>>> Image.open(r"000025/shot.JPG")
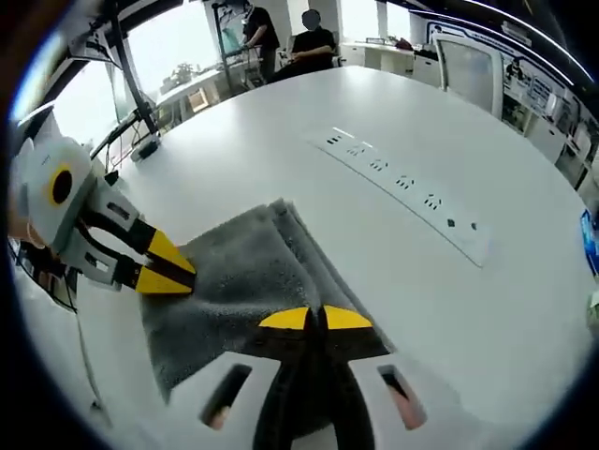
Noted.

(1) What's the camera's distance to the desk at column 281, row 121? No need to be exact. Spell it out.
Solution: Thirty-five centimetres.
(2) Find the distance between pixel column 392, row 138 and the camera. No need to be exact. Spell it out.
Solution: Twenty-eight centimetres.
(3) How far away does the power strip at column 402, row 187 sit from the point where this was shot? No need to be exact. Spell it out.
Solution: Twenty-one centimetres.
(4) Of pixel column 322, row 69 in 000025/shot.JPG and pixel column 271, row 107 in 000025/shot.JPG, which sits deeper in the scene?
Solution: Pixel column 322, row 69 in 000025/shot.JPG.
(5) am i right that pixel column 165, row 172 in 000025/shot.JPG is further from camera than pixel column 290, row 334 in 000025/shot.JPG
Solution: Yes.
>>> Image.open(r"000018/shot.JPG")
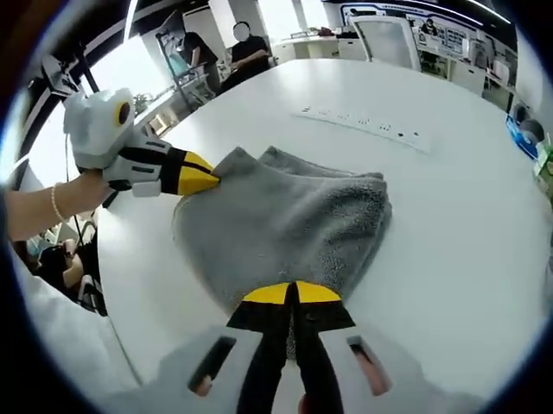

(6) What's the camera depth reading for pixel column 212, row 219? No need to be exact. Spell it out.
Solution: Sixteen centimetres.
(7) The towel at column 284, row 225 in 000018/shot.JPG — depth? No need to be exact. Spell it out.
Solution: Fifteen centimetres.
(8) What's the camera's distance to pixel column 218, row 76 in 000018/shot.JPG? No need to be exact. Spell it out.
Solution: One hundred ninety-nine centimetres.
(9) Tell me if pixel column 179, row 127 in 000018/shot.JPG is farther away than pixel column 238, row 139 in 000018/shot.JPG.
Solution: Yes.
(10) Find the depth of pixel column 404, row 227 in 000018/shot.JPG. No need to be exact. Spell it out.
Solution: Sixteen centimetres.
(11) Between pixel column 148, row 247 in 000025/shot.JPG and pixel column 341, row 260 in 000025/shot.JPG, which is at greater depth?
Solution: Pixel column 341, row 260 in 000025/shot.JPG.
